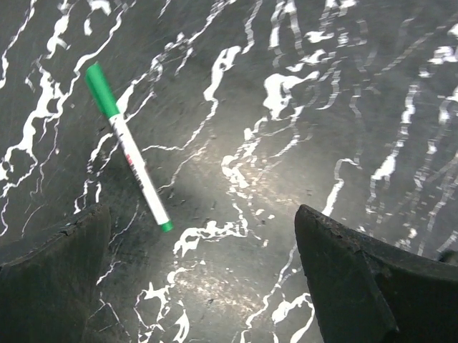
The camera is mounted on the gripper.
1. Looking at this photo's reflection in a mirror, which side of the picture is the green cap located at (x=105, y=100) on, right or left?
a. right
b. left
a
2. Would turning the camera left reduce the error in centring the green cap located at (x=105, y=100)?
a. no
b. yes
b
